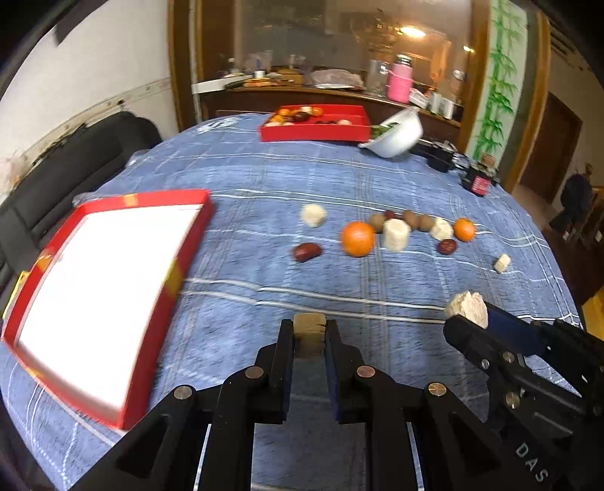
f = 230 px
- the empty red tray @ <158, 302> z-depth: 15 centimeters
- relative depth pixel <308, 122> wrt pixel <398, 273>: 31 centimeters
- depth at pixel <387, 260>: 23 centimeters
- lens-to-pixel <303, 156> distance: 39 centimeters
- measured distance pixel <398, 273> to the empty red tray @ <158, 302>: 22 centimeters
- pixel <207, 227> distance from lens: 25 centimeters
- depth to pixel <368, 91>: 65 centimeters
